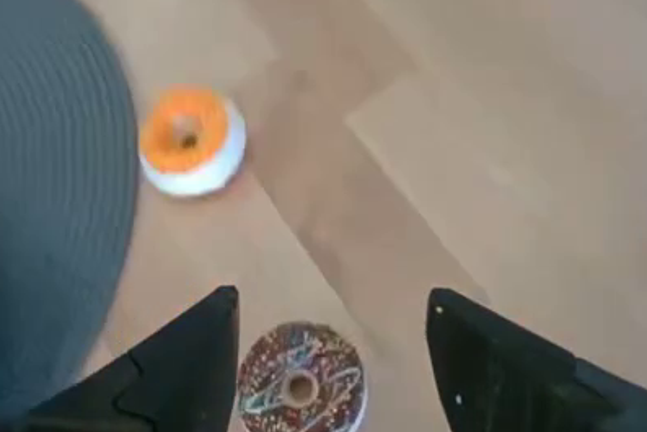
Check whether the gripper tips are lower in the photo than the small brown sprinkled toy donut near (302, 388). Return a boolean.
False
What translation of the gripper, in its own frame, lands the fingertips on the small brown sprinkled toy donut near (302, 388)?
Left by 0.2 inches, down by 2.7 inches, forward by 2.7 inches
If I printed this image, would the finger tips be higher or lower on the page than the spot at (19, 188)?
Lower
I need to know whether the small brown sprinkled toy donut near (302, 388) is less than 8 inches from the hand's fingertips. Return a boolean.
True
